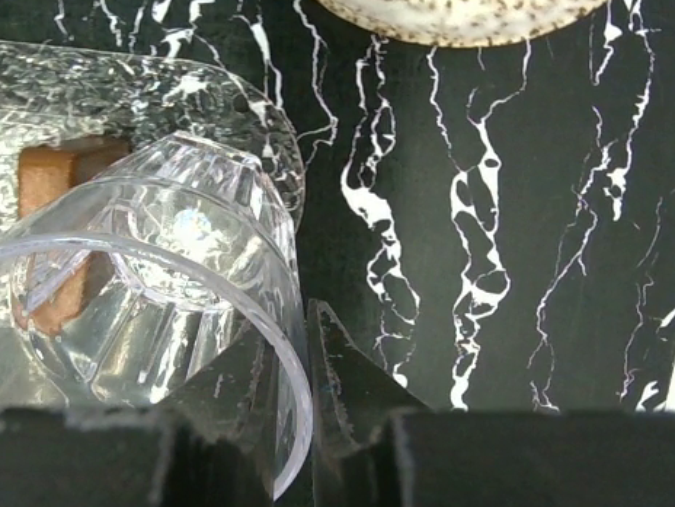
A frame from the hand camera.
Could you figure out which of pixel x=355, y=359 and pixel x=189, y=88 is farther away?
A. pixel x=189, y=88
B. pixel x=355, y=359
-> A. pixel x=189, y=88
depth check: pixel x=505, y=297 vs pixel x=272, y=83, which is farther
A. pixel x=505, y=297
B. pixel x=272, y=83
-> A. pixel x=505, y=297
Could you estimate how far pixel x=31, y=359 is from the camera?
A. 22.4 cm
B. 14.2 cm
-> B. 14.2 cm
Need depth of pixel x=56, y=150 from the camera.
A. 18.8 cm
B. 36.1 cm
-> A. 18.8 cm
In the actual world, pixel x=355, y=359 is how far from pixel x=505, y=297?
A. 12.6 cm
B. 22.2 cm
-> B. 22.2 cm
